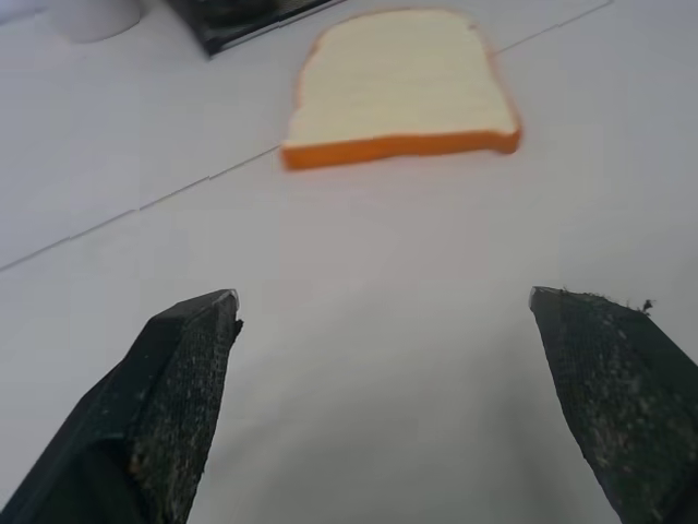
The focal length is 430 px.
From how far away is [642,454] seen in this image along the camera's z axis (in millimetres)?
64

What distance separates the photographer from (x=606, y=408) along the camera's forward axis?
7.1cm

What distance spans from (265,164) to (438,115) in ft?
0.286

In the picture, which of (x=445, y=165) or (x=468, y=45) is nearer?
(x=445, y=165)

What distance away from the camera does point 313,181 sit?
20.2 cm

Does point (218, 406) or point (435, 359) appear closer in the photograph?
point (218, 406)

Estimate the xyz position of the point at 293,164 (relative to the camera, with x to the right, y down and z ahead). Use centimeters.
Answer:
(-2.5, -4.9, 20.5)

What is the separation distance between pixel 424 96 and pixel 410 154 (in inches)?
1.37

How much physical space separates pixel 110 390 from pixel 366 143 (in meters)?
0.160

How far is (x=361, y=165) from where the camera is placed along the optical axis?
203mm

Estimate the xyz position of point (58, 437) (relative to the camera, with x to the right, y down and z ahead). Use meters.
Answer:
(-0.039, 0.023, 0.058)

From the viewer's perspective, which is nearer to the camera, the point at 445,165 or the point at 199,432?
the point at 199,432

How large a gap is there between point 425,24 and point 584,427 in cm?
25.4

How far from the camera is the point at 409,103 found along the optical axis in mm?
209

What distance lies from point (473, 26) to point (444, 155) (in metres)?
0.108

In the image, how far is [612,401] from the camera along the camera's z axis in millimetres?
70

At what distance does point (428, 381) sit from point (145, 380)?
0.243ft

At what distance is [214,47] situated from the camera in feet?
0.999

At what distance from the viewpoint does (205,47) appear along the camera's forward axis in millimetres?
303

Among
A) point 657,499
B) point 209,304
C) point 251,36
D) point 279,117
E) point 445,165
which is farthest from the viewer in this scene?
point 251,36

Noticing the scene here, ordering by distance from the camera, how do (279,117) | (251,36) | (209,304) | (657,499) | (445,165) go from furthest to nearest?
(251,36) → (279,117) → (445,165) → (209,304) → (657,499)

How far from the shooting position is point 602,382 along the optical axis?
7.3cm

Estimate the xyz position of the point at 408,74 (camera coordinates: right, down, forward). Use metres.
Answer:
(0.033, -0.101, 0.226)
